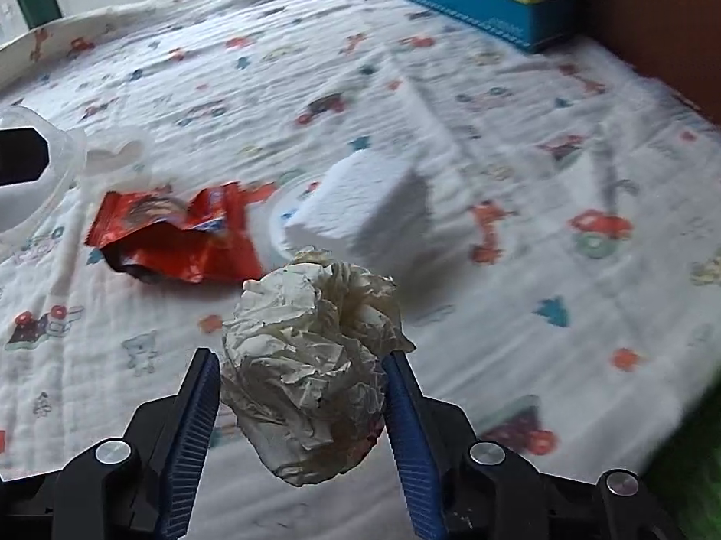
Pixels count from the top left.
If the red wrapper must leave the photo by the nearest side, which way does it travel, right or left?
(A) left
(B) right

A

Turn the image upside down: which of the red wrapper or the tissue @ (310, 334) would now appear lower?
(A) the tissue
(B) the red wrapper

B

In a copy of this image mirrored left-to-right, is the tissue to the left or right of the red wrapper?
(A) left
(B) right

A

